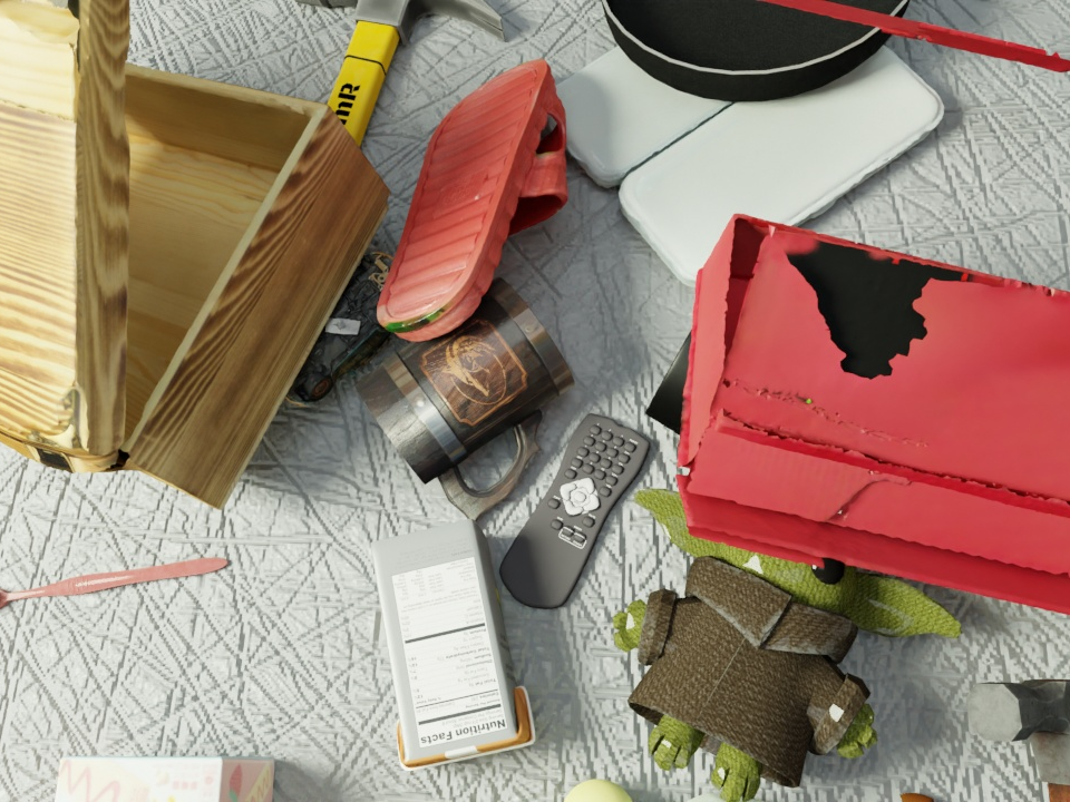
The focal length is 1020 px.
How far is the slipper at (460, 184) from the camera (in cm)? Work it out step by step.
Edges: (560, 98), (376, 317)
Actual span across the view: about 17.9 cm
Span in the image = sqrt((560 - 376)^2 + (317 - 98)^2) = 286 px
Distance = focal length * actual span / span in the image = 1020 * 17.9 / 286 = 63.8 cm
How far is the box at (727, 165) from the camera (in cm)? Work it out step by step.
Edges: (566, 118), (943, 118)
Actual span across the view: about 24.7 cm
Span in the image = 943 - 566 = 377 px
Distance = focal length * actual span / span in the image = 1020 * 24.7 / 377 = 66.8 cm
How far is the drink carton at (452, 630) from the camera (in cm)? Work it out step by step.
Edges: (424, 530), (470, 757)
Actual span across the view: about 13.1 cm
Span in the image = sqrt((470 - 424)^2 + (757 - 530)^2) = 232 px
Distance = focal length * actual span / span in the image = 1020 * 13.1 / 232 = 57.6 cm
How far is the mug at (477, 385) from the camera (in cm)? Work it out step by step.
Edges: (402, 459), (558, 346)
Actual span across the view: about 11.6 cm
Span in the image = sqrt((558 - 402)^2 + (459 - 346)^2) = 193 px
Distance = focal length * actual span / span in the image = 1020 * 11.6 / 193 = 61.3 cm
